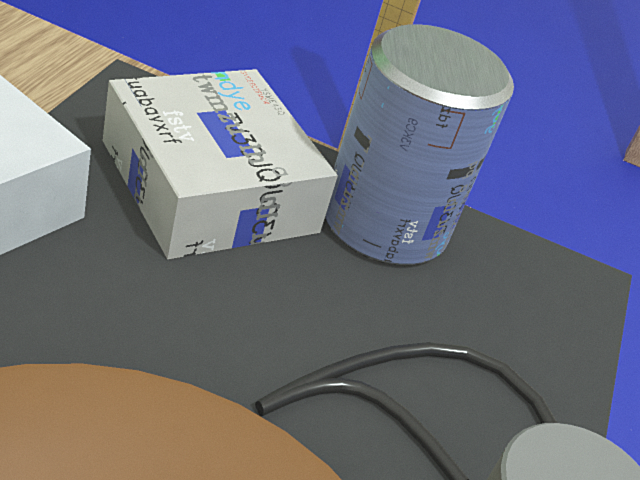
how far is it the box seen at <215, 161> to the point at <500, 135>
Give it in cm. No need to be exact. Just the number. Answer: 175
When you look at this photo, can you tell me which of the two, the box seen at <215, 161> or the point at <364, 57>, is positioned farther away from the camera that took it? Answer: point at <364, 57>
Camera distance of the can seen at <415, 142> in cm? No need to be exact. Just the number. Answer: 46
